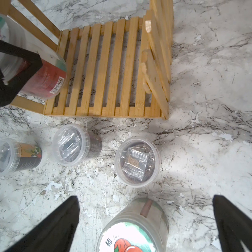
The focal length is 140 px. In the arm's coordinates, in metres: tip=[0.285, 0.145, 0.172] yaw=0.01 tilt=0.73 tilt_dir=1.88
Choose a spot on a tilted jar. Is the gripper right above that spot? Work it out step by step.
Tilted jar: pixel (44, 80)
Spot straight below the gripper: (166, 177)
Offset right in the image ≈ -0.174 m
Offset up in the image ≈ 0.139 m
Image right, in the arm's axes = (cos(yaw), sin(yaw)) = (cos(0.01), sin(0.01)) = (1.000, 0.010)
Image up, in the arm's axes = (-sin(yaw), cos(yaw)) = (-0.010, 1.000)
Move = offset right × image right + offset up × image up = -0.174 × (1.000, 0.010) + 0.139 × (-0.010, 1.000) = (-0.175, 0.137) m
Goal = tip + move = (0.285, 0.145) + (-0.175, 0.137) = (0.110, 0.282) m
Distance to move = √((-0.175)² + 0.137²) = 0.222 m
Lined up (within 0.02 m)? 0.222 ≥ 0.02, so no
